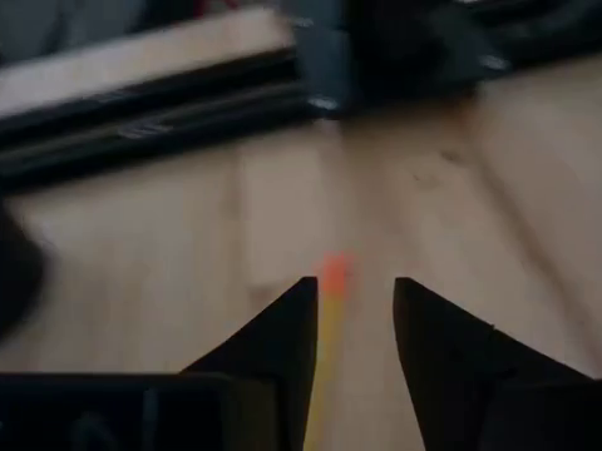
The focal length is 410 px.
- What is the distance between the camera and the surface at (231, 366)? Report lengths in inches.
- 2.4 in.
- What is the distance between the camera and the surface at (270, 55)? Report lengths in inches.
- 12.3 in.
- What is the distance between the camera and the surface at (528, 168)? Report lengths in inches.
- 8.7 in.
